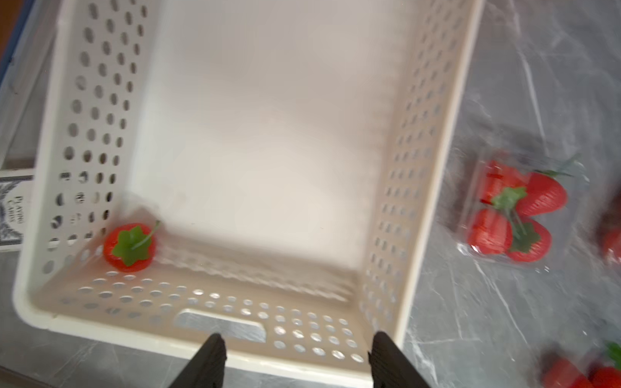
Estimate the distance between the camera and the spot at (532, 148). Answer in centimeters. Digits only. 28
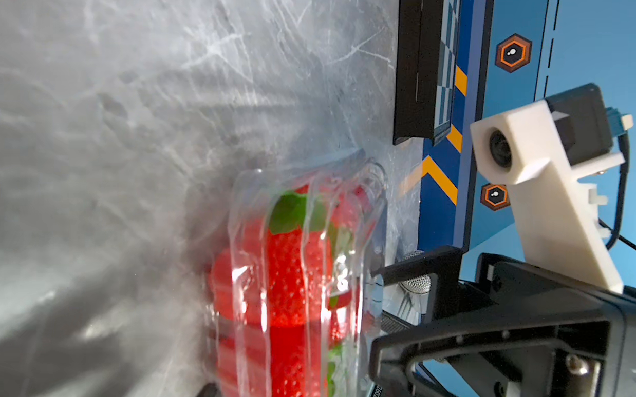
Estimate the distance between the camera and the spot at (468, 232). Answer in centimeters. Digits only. 57
